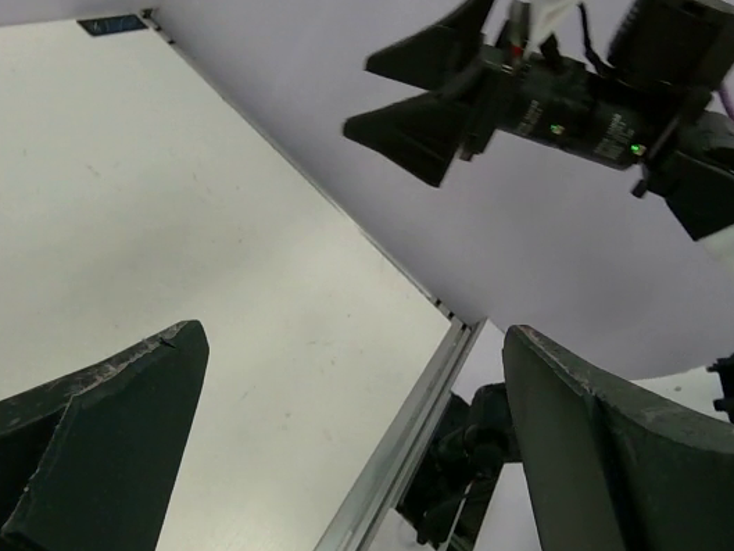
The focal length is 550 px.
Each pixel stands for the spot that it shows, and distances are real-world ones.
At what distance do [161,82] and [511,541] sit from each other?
2.596 ft

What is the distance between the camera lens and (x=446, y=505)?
650mm

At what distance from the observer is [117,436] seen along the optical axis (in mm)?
101

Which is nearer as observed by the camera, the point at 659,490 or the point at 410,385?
the point at 659,490

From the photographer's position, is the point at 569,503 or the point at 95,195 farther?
the point at 95,195

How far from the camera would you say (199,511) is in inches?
19.52

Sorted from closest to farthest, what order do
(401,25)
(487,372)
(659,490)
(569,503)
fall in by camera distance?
(659,490), (569,503), (401,25), (487,372)

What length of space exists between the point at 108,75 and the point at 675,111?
2.267 ft

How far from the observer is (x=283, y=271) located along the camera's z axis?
0.717 meters

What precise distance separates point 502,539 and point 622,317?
359 mm

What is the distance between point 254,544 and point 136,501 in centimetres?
45.3

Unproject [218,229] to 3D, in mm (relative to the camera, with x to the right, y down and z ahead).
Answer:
(-188, -58, 694)

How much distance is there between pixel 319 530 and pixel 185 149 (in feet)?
1.675

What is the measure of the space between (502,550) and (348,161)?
1.956 feet

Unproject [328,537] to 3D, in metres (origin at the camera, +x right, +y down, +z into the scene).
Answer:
(-0.039, 0.266, 0.551)

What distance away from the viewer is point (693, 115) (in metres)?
0.349

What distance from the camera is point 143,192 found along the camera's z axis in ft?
2.164

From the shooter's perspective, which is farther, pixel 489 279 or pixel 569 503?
pixel 489 279

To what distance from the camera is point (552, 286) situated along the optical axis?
2.703ft

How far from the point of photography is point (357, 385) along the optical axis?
0.682 metres

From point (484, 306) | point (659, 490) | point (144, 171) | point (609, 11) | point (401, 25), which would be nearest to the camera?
point (659, 490)

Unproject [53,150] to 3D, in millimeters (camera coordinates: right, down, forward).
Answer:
(-358, -143, 620)

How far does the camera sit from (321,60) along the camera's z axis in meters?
0.811
